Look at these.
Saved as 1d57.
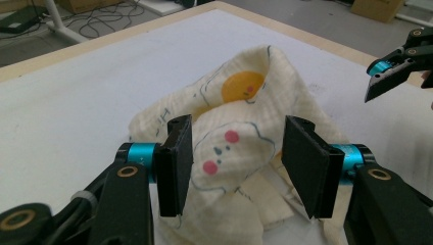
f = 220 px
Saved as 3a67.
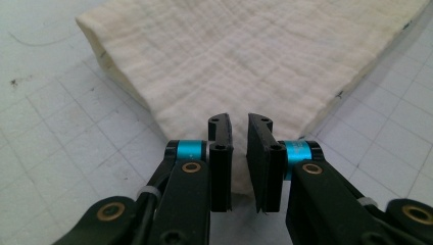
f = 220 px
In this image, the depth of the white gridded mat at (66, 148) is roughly 11.9 centimetres.
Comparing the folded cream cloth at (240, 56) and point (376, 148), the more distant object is the folded cream cloth at (240, 56).
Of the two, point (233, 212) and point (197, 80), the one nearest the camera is point (233, 212).
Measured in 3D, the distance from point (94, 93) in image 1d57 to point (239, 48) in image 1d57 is 23.9 centimetres.
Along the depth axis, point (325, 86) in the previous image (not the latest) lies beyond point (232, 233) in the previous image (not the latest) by 20.6 centimetres.
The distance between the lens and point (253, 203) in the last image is 10.5 centimetres.
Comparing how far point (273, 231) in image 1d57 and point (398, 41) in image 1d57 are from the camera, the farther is point (398, 41) in image 1d57.
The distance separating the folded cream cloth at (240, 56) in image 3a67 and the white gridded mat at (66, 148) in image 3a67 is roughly 11.9 centimetres.
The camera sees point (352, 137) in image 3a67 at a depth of 12.2 centimetres.
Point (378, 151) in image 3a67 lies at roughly 11.8 centimetres from the camera.
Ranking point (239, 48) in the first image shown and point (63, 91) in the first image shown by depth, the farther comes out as point (239, 48) in the first image shown.
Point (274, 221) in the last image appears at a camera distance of 10.1 centimetres.
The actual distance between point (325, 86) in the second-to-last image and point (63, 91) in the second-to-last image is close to 35.3 centimetres.
